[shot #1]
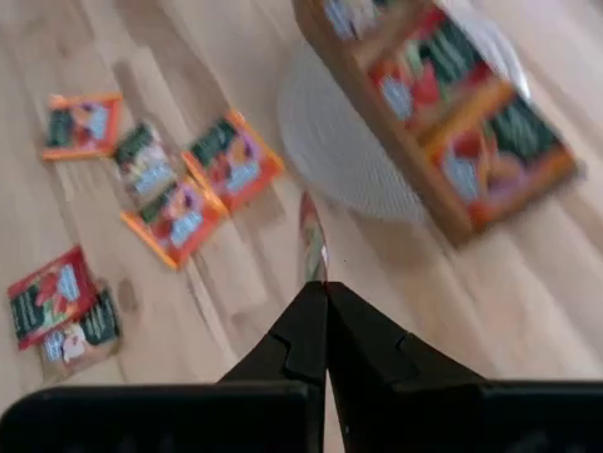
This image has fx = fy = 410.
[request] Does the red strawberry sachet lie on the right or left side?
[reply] left
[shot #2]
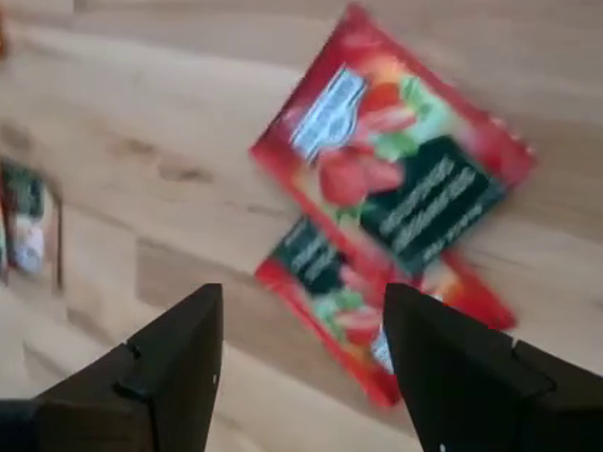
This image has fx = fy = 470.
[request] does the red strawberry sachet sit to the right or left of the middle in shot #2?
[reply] right
